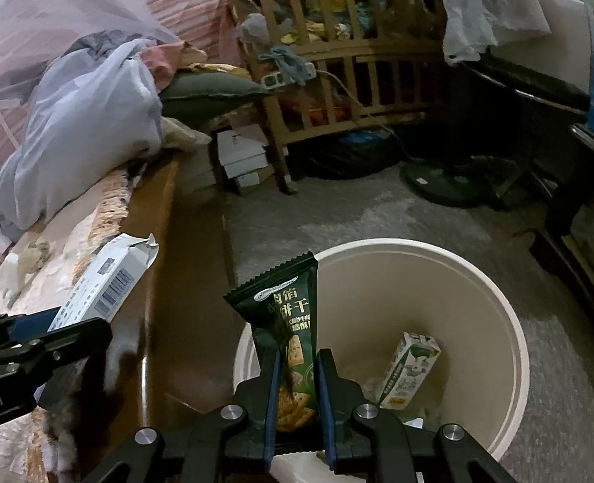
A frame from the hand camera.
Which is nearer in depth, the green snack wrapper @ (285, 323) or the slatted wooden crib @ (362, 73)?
green snack wrapper
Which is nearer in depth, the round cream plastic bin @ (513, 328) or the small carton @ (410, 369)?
round cream plastic bin
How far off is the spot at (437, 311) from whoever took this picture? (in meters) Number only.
0.299
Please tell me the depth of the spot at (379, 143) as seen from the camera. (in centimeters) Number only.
97.0
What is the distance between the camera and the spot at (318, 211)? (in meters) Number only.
0.945
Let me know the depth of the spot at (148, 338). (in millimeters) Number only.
165
